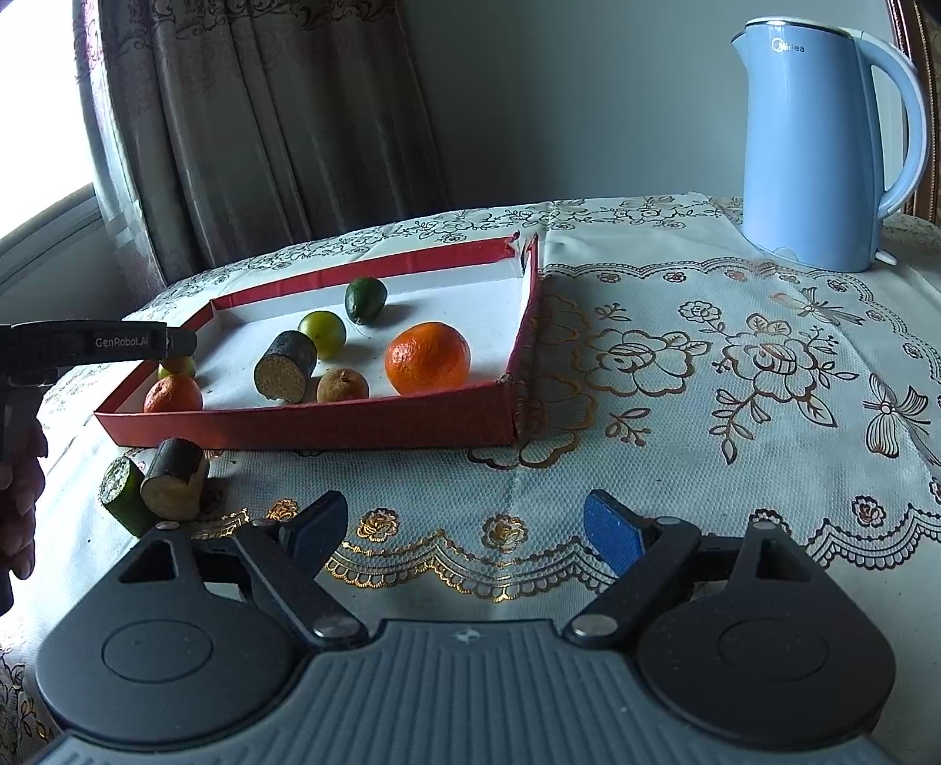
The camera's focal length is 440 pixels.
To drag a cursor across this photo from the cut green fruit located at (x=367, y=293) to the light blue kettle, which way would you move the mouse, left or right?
right
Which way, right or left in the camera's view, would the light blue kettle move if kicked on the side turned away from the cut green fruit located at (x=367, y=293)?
left
